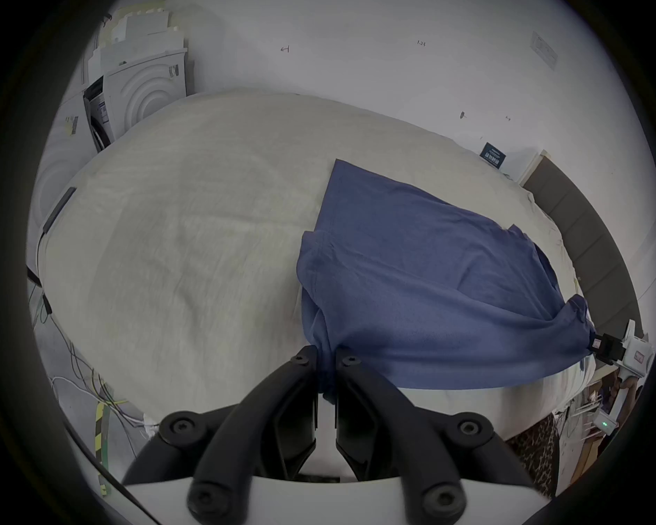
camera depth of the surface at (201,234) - 20.9 centimeters
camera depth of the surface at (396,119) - 77.6 centimeters
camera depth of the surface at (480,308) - 21.0 centimeters
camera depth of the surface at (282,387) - 6.8 centimeters
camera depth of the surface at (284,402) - 6.0 centimeters
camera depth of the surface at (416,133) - 66.1 centimeters
